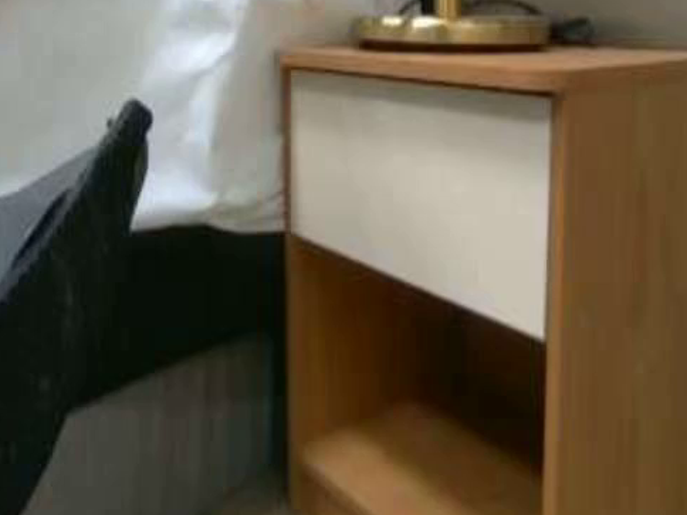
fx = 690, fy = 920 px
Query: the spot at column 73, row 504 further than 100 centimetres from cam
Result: No
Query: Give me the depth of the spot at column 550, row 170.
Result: 49.2 centimetres
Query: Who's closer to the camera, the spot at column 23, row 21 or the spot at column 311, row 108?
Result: The spot at column 23, row 21
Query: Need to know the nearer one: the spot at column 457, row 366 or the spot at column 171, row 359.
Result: The spot at column 171, row 359
